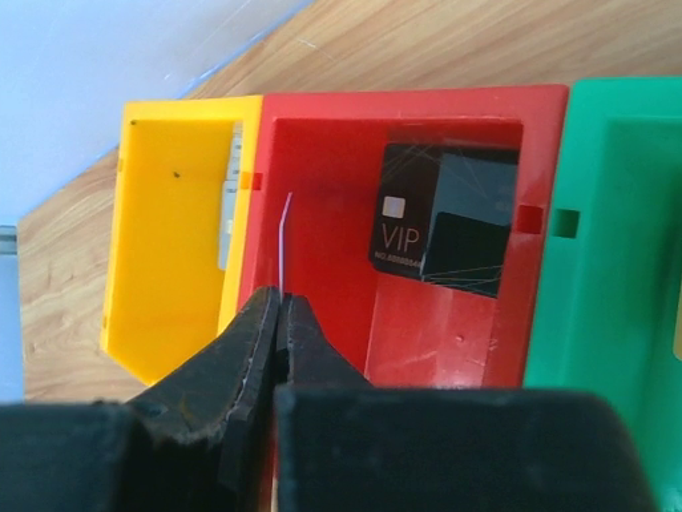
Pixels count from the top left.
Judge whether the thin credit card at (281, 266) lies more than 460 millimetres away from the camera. no
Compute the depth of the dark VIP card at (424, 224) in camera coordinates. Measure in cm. It's about 23.9 centimetres away.
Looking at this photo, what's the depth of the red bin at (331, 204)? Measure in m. It's about 0.244 metres away.
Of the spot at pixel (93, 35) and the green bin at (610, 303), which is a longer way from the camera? That would be the spot at pixel (93, 35).
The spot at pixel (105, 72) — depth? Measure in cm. 35.9 centimetres from the camera.
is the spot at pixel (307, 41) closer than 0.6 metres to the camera yes
